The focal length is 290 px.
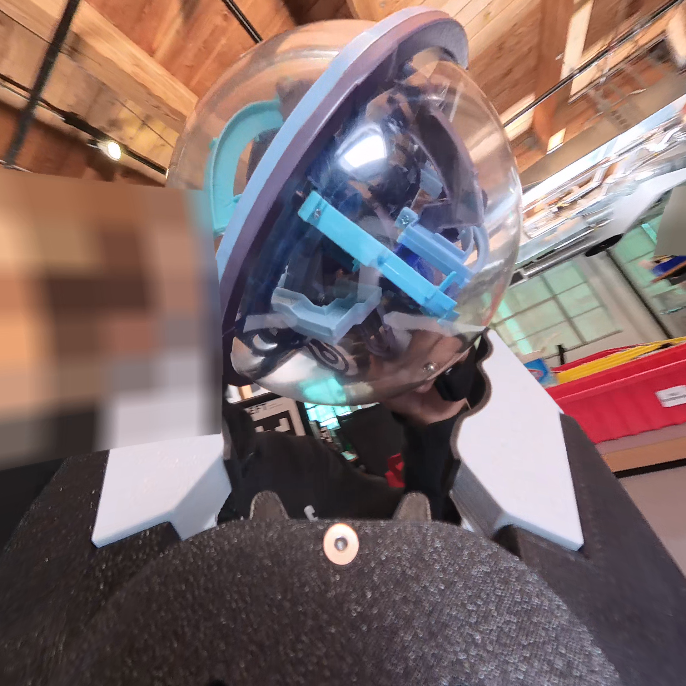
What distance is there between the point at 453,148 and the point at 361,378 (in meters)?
0.09

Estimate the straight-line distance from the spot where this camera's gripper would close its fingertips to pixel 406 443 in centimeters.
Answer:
19.4

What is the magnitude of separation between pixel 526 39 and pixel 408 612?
13.042ft

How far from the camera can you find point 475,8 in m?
2.17

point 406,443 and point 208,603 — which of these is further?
point 406,443

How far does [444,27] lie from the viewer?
0.301ft

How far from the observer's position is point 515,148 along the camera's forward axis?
370.5cm

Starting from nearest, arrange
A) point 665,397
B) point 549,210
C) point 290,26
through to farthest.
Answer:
point 665,397 → point 290,26 → point 549,210

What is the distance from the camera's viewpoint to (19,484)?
9.37 inches

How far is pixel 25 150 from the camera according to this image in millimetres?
1954

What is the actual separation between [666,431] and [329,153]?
2.444ft

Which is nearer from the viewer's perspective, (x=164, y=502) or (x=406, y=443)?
(x=164, y=502)

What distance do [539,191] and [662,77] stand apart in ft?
5.02

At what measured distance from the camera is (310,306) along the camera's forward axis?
9.5cm

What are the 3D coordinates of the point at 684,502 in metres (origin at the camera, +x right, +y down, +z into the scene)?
(0.453, 0.212, 0.381)

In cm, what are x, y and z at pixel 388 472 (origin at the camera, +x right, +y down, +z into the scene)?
(18.5, 52.3, 116.0)

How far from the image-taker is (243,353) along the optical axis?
0.10 m

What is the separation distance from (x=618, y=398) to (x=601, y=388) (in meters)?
0.03

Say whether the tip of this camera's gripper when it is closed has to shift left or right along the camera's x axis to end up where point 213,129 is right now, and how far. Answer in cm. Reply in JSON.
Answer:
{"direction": "left", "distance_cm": 4.5}

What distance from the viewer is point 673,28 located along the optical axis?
9.339 ft

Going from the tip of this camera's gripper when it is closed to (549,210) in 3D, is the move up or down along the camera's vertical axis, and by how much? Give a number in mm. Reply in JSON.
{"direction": "up", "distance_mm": 2221}

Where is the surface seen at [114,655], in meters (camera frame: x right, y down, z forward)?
(-0.031, 0.042, 0.038)

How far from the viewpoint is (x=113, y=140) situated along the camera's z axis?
2056 millimetres

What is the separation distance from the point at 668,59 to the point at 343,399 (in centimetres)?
540.7

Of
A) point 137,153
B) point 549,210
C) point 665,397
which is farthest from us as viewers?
point 549,210

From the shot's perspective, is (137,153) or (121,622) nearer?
(121,622)

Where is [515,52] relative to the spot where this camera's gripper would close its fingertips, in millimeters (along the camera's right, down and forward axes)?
(1538, -2584, 2420)
